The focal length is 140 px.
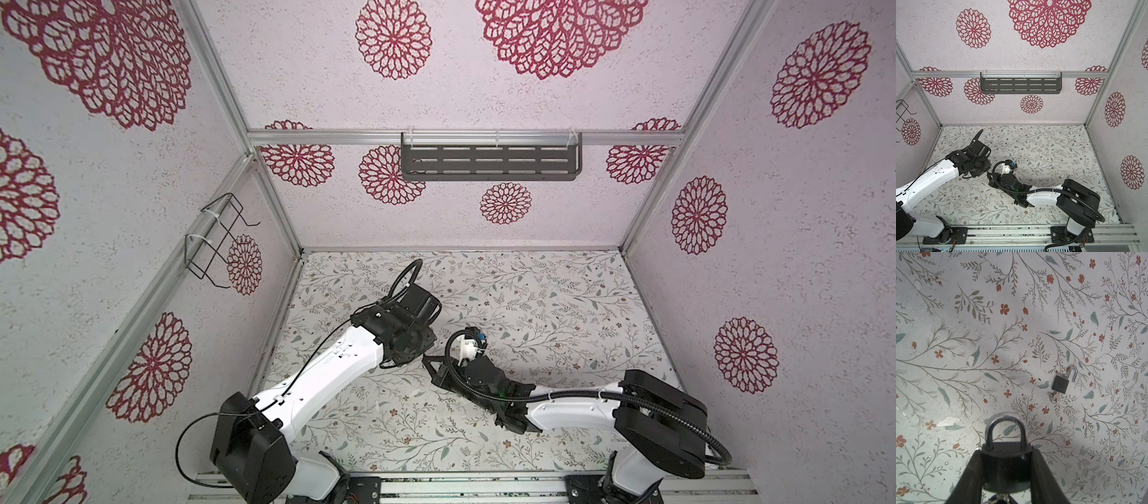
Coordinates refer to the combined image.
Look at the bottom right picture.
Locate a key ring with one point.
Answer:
[1051,397]

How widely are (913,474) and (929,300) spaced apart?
24.7 cm

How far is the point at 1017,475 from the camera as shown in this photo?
3.35 inches

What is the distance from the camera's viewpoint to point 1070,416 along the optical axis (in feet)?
1.093

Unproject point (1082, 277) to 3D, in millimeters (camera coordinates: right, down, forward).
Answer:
(119, -187, 294)

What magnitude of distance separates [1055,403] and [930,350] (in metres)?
0.249

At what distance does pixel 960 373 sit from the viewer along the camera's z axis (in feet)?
0.705

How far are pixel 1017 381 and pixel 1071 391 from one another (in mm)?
136

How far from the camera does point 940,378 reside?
0.204 meters

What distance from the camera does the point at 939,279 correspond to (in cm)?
18.6

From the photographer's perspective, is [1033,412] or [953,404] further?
[1033,412]

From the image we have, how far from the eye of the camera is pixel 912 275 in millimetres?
172

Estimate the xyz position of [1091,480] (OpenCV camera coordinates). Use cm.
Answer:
(18.2, 25.5, 39.7)

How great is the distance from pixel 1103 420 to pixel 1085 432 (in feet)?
0.207

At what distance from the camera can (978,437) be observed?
0.795ft

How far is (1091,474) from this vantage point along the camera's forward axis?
1.296ft

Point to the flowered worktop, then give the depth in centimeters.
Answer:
(927, 382), 19.6 centimeters

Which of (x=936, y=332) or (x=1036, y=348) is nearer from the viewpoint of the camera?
(x=936, y=332)
